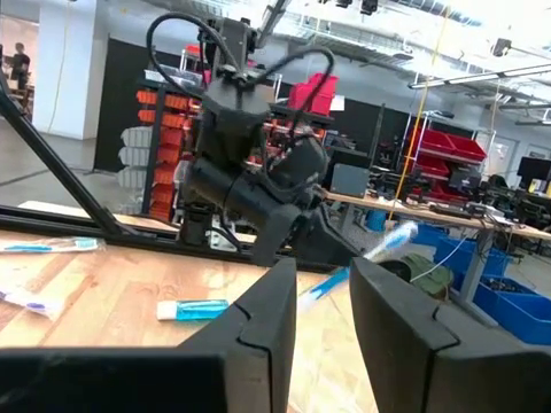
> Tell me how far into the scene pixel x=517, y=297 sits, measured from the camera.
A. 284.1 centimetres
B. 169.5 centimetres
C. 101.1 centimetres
A
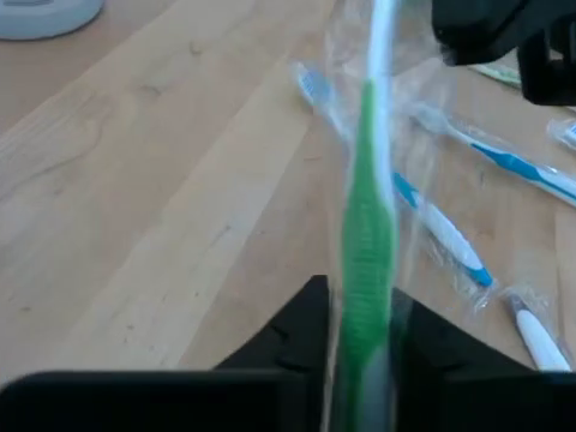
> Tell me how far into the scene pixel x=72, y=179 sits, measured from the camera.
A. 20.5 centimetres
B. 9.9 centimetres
A
